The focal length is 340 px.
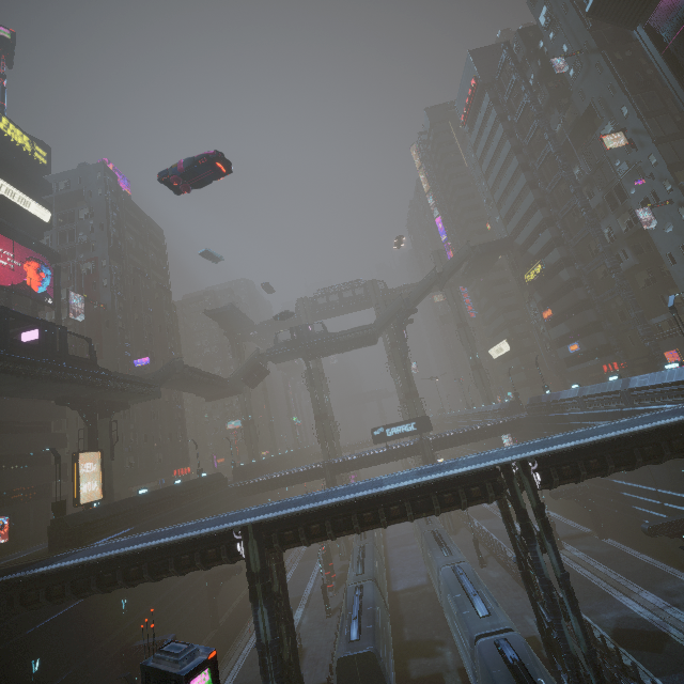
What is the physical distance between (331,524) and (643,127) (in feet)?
145

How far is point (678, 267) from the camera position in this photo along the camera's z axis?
107ft

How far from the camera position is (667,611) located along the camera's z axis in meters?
21.4

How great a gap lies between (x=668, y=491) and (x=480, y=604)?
58.6ft

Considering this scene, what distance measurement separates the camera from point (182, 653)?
10.9 metres

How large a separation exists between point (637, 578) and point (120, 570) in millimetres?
34579

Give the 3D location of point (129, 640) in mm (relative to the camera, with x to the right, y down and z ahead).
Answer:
(-14752, 20771, 23781)

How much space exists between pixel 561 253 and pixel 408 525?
151ft

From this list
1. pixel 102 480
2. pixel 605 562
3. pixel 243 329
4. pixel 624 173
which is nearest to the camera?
pixel 102 480

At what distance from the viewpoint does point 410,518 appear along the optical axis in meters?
16.7

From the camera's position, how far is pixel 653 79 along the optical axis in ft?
117

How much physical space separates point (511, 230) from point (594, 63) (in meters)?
21.6

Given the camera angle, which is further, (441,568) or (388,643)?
(441,568)

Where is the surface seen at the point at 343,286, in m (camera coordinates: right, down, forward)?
(0.37, -12.63, 78.50)

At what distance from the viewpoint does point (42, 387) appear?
2484 centimetres

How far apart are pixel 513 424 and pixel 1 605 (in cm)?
4914

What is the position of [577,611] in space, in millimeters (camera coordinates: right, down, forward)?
(10600, 12138, 15383)

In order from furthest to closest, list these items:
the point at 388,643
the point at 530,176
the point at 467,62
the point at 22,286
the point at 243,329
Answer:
the point at 243,329, the point at 467,62, the point at 530,176, the point at 22,286, the point at 388,643

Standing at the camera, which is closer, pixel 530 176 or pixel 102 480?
pixel 102 480

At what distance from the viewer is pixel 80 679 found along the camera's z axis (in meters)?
19.9

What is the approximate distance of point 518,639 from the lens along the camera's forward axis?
15.4 meters

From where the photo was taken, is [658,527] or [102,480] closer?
[658,527]

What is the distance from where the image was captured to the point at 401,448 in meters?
45.4
